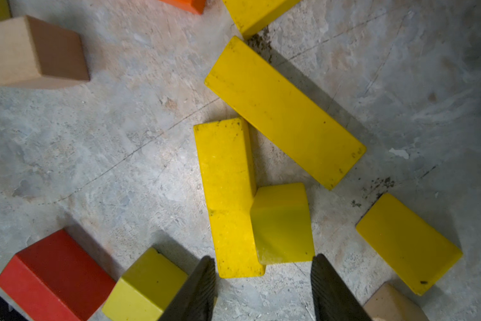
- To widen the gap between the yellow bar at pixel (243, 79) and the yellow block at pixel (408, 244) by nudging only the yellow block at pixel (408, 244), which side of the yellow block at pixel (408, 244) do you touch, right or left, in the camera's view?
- left
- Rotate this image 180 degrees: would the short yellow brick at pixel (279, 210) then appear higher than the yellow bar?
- yes
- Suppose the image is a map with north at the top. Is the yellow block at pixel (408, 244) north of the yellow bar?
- no
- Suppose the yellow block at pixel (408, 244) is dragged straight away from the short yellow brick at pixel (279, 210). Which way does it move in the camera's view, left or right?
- right
